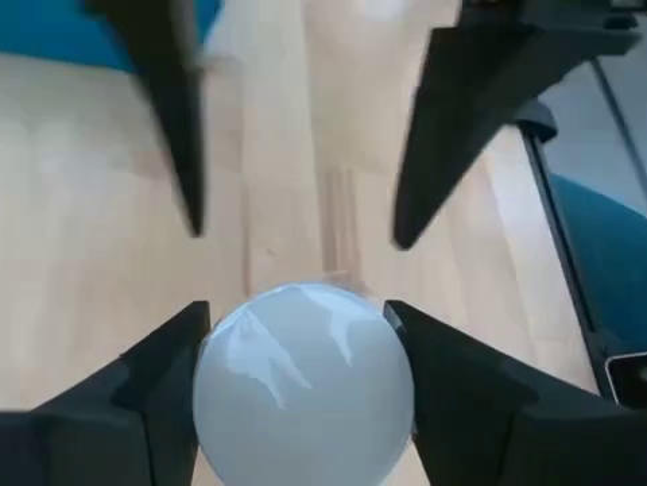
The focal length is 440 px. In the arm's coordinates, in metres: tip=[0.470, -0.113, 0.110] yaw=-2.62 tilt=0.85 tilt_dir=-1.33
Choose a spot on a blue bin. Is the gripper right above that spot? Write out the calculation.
Blue bin: at (31, 27)
Spot straight below the gripper: (301, 323)
Gap right in the image ≈ -0.111 m
Gap up in the image ≈ 0.174 m
Image right, in the arm's axes = (cos(yaw), sin(yaw)) = (cos(-2.62), sin(-2.62)) = (-0.867, -0.498)
Image up, in the arm's axes = (-sin(yaw), cos(yaw)) = (0.498, -0.867)
Move = gap right × image right + gap up × image up = -0.111 × (-0.867, -0.498) + 0.174 × (0.498, -0.867) = (0.183, -0.096) m
Goal = tip + move = (0.470, -0.113) + (0.183, -0.096) = (0.653, -0.209) m
Distance to move = √(0.183² + (-0.096)²) = 0.207 m
Lined up (within 0.02 m)? 0.207 ≥ 0.02, so no
